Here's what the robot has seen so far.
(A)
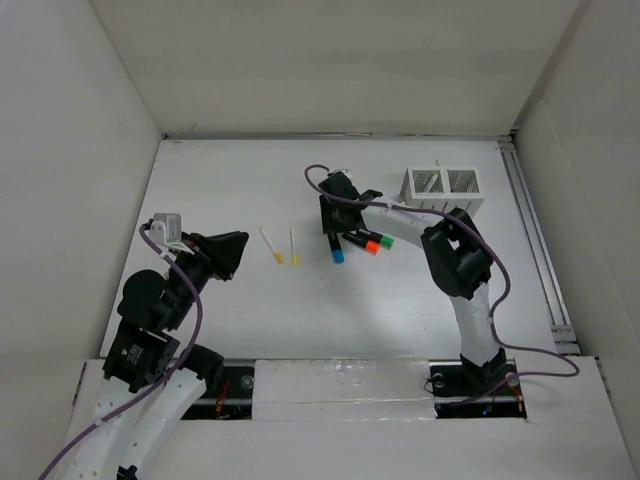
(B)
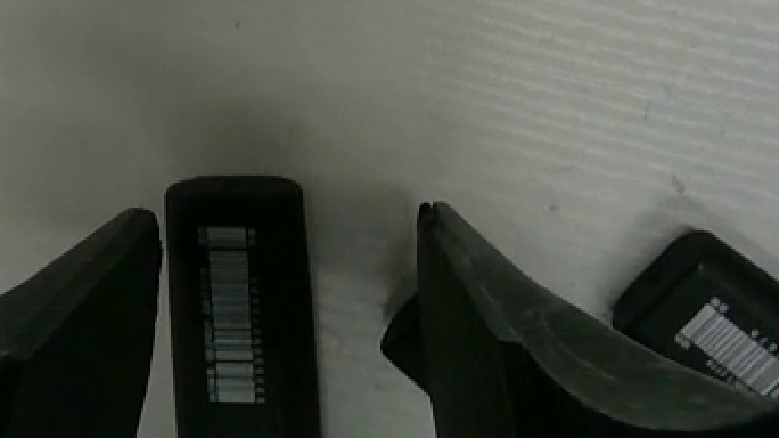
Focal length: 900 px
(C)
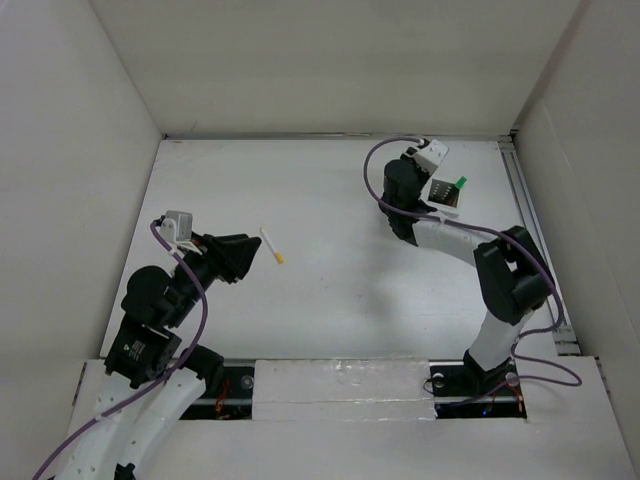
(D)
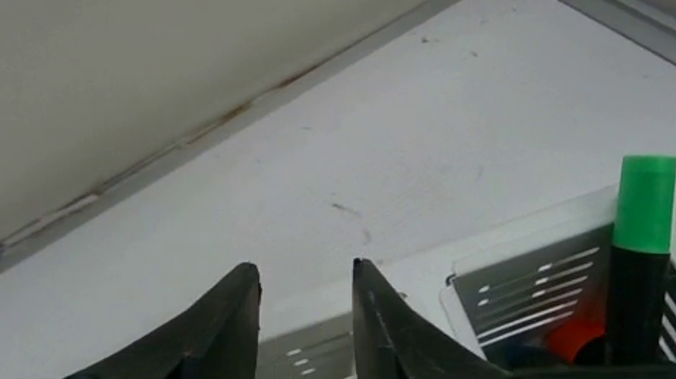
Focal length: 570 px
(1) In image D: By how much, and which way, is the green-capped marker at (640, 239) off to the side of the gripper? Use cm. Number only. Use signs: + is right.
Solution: 10.9
